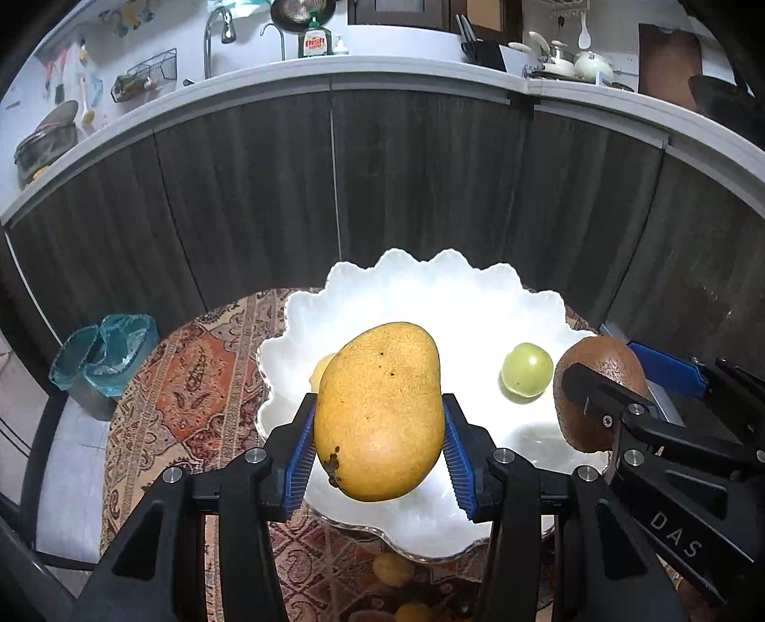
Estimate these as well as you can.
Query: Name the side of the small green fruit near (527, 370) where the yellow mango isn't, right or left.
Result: Right
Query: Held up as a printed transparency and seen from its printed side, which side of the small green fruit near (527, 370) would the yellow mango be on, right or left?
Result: Left
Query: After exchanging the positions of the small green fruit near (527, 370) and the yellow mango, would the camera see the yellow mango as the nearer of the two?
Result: No
